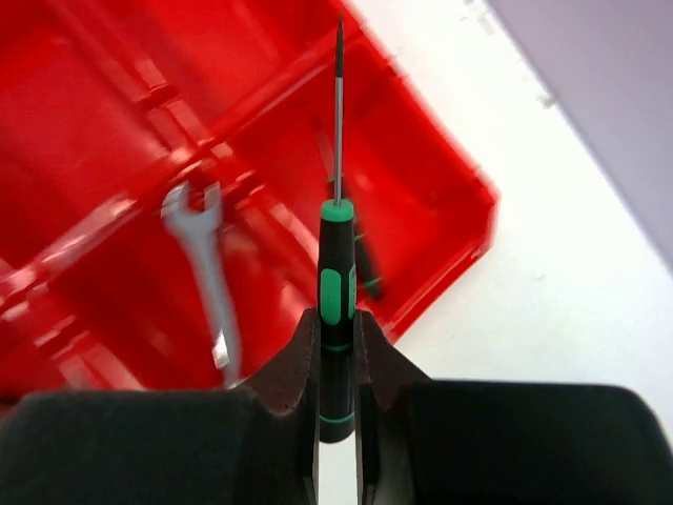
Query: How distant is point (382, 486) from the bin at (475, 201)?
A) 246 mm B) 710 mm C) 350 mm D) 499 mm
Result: A
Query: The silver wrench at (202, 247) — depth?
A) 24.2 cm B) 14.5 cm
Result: A
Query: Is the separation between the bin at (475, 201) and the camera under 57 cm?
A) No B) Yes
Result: B
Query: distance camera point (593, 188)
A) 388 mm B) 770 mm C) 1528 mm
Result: A
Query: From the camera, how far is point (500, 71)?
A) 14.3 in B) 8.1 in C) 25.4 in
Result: A
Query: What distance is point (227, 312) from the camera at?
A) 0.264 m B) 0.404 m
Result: A
